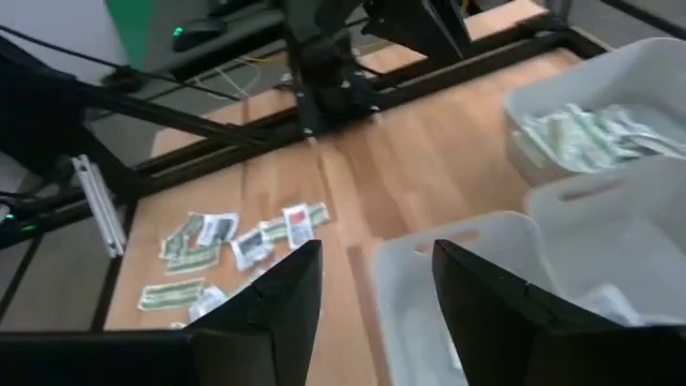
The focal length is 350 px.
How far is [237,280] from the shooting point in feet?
1.361

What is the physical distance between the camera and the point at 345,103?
0.531 metres

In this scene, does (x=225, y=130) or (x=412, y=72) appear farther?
(x=412, y=72)

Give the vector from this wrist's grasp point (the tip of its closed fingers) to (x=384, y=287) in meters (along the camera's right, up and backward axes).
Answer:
(0.019, -0.064, -0.191)

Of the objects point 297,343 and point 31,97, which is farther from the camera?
point 31,97

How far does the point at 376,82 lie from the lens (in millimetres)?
574

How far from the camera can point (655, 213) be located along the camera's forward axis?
0.318 m

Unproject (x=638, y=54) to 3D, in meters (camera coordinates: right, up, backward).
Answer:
(0.321, 0.153, -0.383)

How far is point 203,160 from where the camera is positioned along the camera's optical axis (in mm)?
565

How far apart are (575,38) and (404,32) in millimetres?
405

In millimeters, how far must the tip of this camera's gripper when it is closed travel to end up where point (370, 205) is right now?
330

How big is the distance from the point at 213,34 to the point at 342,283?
639 mm

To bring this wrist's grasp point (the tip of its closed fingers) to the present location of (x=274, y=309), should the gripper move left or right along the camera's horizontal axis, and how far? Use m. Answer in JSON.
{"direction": "left", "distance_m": 0.024}

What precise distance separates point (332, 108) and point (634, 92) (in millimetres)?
386

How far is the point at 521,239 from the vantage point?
293 millimetres

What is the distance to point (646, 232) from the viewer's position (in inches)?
12.70

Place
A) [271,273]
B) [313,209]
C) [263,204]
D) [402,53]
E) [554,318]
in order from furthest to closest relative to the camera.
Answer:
[402,53] > [263,204] > [313,209] > [271,273] > [554,318]

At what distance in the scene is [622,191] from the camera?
307mm

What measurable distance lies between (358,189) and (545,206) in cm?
22.4

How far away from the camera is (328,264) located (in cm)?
39.9

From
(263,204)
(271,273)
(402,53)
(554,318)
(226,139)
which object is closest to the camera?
(554,318)

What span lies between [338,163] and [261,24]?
43.0 cm

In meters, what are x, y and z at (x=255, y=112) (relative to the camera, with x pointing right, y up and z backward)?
(-0.174, 0.148, -0.643)

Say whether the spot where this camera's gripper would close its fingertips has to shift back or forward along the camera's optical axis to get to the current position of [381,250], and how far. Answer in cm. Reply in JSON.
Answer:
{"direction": "forward", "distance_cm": 19.0}

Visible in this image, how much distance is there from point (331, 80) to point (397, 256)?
302mm

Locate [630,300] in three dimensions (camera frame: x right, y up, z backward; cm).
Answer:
(23.9, -9.3, -29.3)

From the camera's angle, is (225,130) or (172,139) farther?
(172,139)
